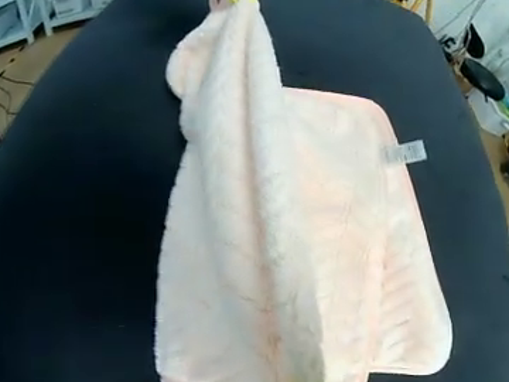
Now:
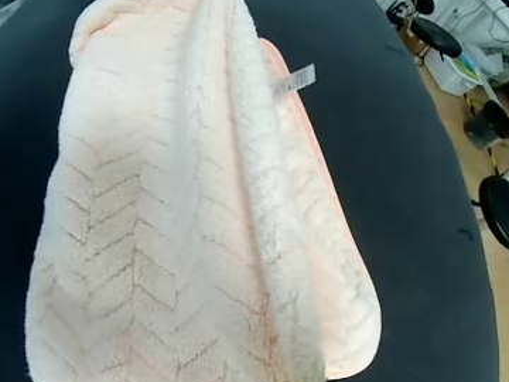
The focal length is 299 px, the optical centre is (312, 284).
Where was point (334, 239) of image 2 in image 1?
[427, 276]
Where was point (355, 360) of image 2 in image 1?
[436, 361]
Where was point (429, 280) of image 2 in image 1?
[482, 311]
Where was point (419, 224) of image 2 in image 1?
[478, 269]
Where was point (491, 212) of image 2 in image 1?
out of view
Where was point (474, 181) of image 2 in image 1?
out of view
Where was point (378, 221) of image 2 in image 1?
[453, 265]
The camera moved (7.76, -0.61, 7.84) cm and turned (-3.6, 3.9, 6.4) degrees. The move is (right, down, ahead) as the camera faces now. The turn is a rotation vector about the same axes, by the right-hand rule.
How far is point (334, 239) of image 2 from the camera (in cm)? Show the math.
In image 1: (427, 276)
Lens distortion: too large to triangulate
Depth ≈ 21.0 cm
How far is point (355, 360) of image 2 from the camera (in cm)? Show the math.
In image 1: (436, 361)
Lens distortion: too large to triangulate
Depth ≈ 19.2 cm
